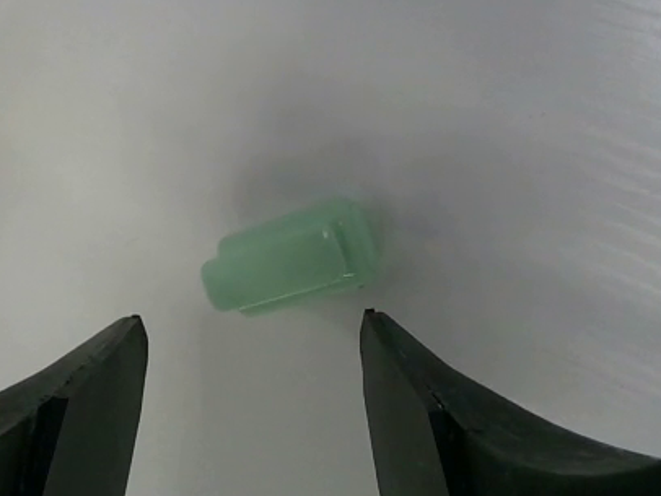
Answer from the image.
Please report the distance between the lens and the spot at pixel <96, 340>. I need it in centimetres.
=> Roughly 12 centimetres from the viewpoint.
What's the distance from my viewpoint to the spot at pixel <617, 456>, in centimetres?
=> It's 7 centimetres away.
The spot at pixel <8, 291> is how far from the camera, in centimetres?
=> Looks like 22 centimetres.
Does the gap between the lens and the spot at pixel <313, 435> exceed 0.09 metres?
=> yes
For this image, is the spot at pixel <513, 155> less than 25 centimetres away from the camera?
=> yes
